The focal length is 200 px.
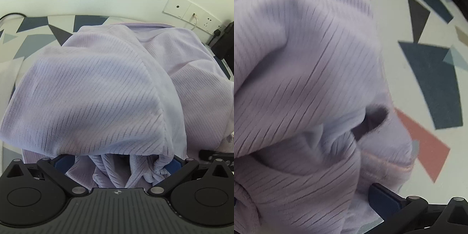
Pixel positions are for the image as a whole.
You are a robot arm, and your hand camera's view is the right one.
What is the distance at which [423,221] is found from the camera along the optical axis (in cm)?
8.3

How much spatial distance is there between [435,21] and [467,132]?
241 millimetres

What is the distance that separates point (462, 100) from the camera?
31.0 cm

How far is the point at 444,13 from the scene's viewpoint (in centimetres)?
41.4

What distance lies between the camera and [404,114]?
263 mm

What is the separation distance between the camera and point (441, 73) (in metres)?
0.317

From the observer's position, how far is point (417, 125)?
264 millimetres

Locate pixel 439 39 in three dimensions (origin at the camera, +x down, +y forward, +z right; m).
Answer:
(-0.149, 0.356, 0.180)

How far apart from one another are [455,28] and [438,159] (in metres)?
0.321

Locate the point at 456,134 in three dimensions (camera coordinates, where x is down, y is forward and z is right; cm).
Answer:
(2.1, 28.0, 16.0)

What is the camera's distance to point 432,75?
1.010 ft

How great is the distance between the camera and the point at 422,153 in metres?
0.251

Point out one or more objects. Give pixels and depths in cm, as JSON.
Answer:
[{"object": "patterned table", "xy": [449, 87], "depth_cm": 31.2}]

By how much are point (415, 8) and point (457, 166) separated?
0.313 m

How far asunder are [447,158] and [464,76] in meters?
0.170
